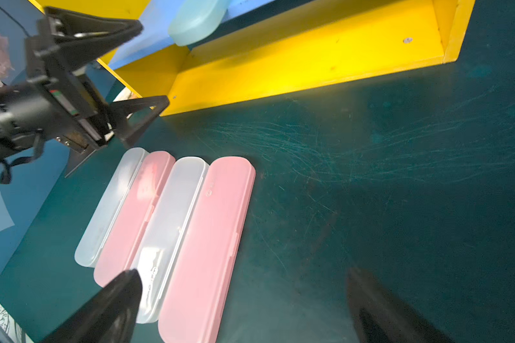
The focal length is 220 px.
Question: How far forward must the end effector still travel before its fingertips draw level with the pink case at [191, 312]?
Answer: That'd be 86 millimetres.

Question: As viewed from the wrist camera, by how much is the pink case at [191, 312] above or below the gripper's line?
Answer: Looks like 165 millimetres down.

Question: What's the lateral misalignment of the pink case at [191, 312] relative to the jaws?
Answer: For the pink case at [191, 312]: 58 millimetres to the left.

